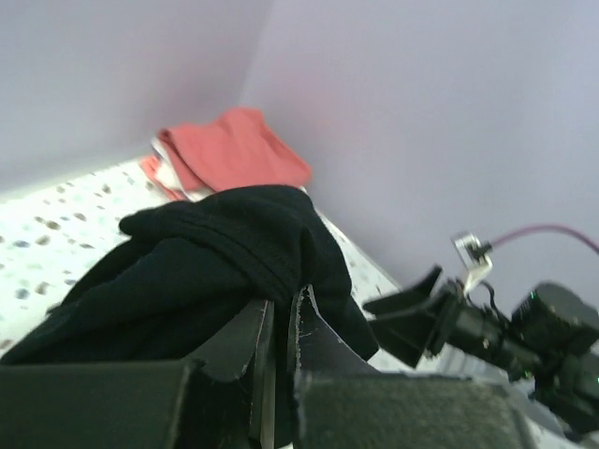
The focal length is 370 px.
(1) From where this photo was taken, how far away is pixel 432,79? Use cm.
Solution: 64.4 centimetres
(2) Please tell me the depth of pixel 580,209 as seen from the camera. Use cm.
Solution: 59.9 centimetres
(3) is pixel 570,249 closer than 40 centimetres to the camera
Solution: Nope
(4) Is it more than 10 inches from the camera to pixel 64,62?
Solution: Yep
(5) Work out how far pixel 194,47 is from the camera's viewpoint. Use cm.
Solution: 66.6 centimetres
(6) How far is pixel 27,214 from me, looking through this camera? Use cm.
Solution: 55.1 centimetres
